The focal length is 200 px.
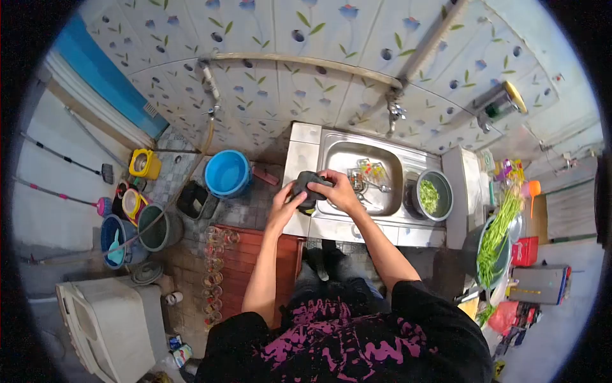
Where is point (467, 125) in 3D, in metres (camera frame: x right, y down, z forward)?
(0.654, -0.308, 0.577)

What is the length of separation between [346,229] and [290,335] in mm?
515

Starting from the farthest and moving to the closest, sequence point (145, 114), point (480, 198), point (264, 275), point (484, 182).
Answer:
point (145, 114)
point (484, 182)
point (480, 198)
point (264, 275)

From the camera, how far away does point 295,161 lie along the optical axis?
2.641 ft

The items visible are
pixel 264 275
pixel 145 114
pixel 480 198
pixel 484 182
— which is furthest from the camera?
pixel 145 114

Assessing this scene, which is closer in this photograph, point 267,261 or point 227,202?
point 267,261

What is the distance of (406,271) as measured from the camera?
14.59 inches

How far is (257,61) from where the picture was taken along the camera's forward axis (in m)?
0.490

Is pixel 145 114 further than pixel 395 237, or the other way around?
pixel 145 114

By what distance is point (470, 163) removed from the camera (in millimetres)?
718

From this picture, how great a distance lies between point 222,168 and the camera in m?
1.240

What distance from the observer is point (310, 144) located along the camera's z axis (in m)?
0.818

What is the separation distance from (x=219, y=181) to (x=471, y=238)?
1.555 meters

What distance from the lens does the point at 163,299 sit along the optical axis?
3.498ft

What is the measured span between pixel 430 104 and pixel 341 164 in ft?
1.618

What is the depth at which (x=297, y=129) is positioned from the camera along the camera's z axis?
817 mm

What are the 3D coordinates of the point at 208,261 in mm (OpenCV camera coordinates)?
(-444, 269, 732)

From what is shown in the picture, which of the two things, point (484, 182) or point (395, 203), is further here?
point (484, 182)

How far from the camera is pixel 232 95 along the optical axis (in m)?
0.679

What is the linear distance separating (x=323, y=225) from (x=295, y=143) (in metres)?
0.361

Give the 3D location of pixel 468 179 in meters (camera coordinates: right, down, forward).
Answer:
(0.742, -0.092, 0.701)

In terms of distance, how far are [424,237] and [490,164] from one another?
2.411ft

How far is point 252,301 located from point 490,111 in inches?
35.89
